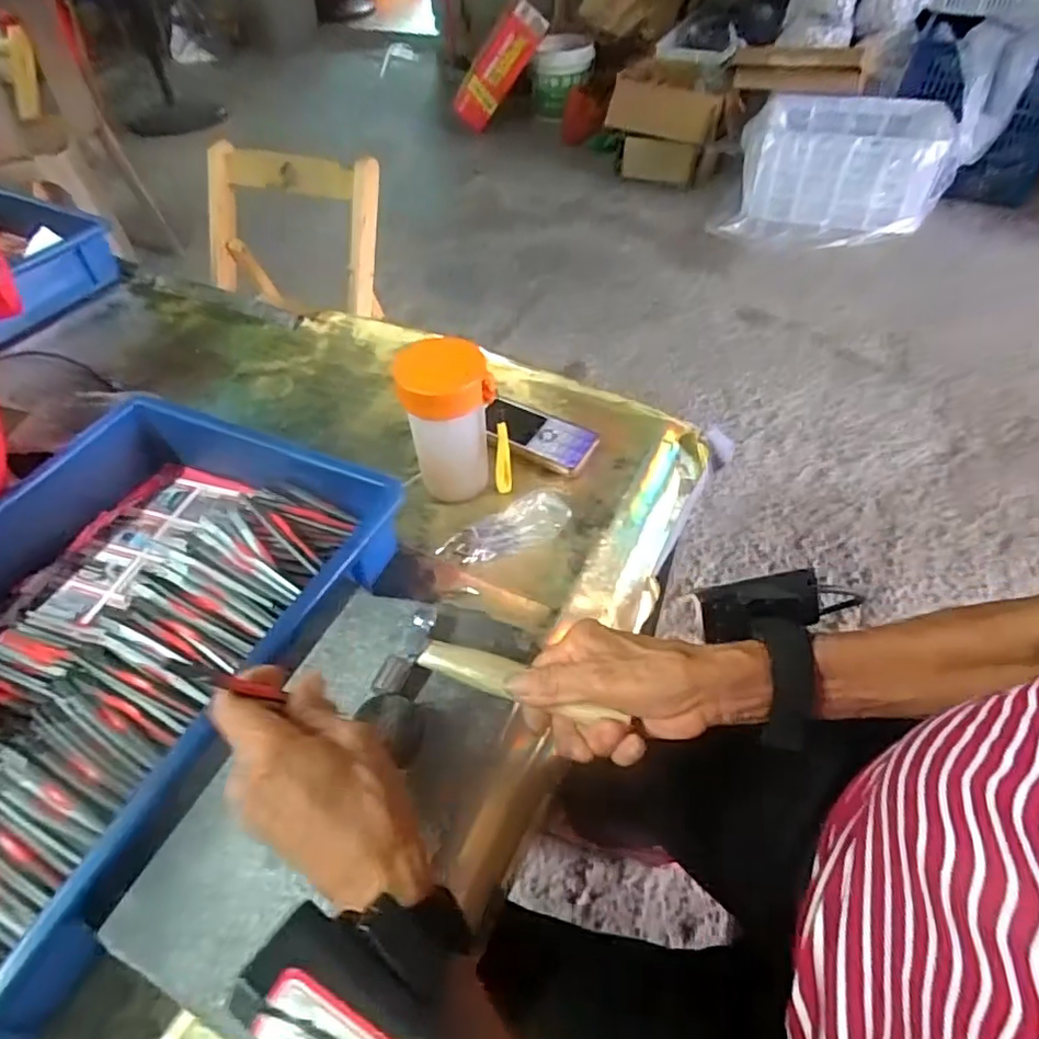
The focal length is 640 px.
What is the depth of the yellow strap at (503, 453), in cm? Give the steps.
Endpoints: (499, 421), (504, 495)
Real size: about 6.3 cm
Size in the image = sqrt((504 - 499)^2 + (495 - 421)^2) = 74 px
Distance = focal length * real size / size in the image = 640 * 6.3 / 74 = 54.5 cm
